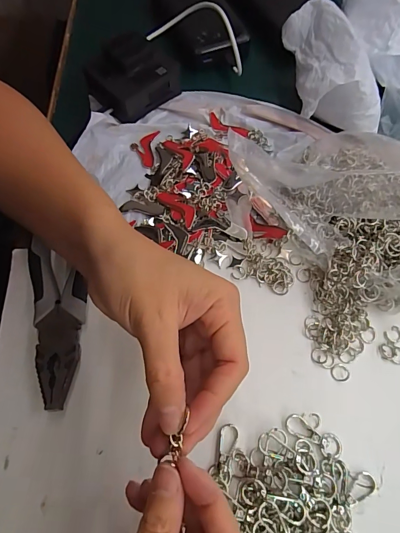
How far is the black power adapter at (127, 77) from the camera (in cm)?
37.2
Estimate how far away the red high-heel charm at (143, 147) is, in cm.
36.2
